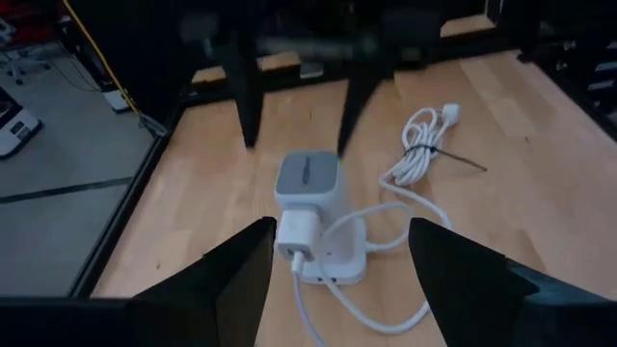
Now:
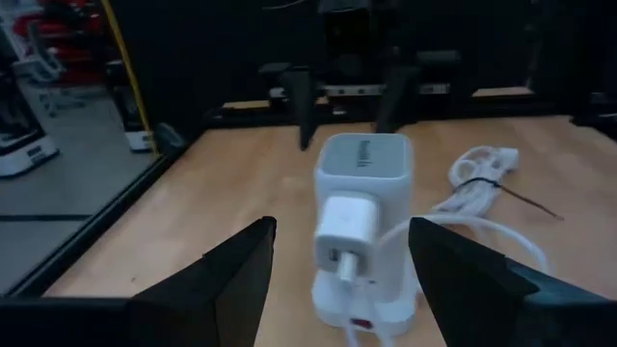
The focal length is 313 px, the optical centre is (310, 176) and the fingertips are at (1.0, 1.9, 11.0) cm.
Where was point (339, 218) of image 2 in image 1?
[290, 227]
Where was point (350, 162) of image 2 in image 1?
[297, 180]
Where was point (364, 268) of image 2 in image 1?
[311, 258]
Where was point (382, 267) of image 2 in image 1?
[334, 243]
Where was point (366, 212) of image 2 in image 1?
[309, 220]
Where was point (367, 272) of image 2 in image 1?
[316, 261]
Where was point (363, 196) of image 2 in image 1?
[307, 207]
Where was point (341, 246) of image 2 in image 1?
[293, 247]
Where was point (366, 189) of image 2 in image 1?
[309, 202]
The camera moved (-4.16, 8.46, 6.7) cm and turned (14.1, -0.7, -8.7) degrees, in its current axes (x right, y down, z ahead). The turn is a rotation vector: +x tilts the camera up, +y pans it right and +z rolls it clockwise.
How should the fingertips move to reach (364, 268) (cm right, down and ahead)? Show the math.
Same point in image 1: (311, 258)
Lens distortion: small
With the camera's turn undone = (311, 258) rotated by (-14.1, 0.7, 8.7) degrees = (295, 347)
Disparity in y = 347 - 268 = 79 px
Pixels from centre = 347 - 176 = 171 px
Depth = (focal length × move down - pixels from centre × move ahead) / disparity = (313 × 8.46 - 171 × 6.7) / 79 = (2647.98 - 1145.7) / 79 = 1502.28 / 79 = 19.0 cm
Right of the camera = (x - centre x) × depth / focal length = (364 - 310) × 19.0 / 313 = 3.3 cm
Down from the camera = (y - centre y) × depth / focal length = (268 - 176) × 19.0 / 313 = 5.6 cm
Offset = (right, down, depth) - fingertips = (3.3, 5.6, 19.0) - (1.0, 1.9, 11.0) = (2.3, 3.7, 8.0) cm
Between the fingers? no
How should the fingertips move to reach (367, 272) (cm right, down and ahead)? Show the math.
Same point in image 1: (316, 261)
Lens distortion: small
With the camera's turn undone = (316, 261) rotated by (-14.1, 0.7, 8.7) degrees = (300, 352)
Disparity in y = 352 - 272 = 80 px
Pixels from centre = 352 - 176 = 176 px
Depth = (focal length × move down - pixels from centre × move ahead) / disparity = (313 × 8.46 - 176 × 6.7) / 80 = (2647.98 - 1179.2) / 80 = 1468.78 / 80 = 18.4 cm
Right of the camera = (x - centre x) × depth / focal length = (367 - 310) × 18.4 / 313 = 3.4 cm
Down from the camera = (y - centre y) × depth / focal length = (272 - 176) × 18.4 / 313 = 5.6 cm
Offset = (right, down, depth) - fingertips = (3.4, 5.6, 18.4) - (1.0, 1.9, 11.0) = (2.4, 3.7, 7.4) cm
Between the fingers? no
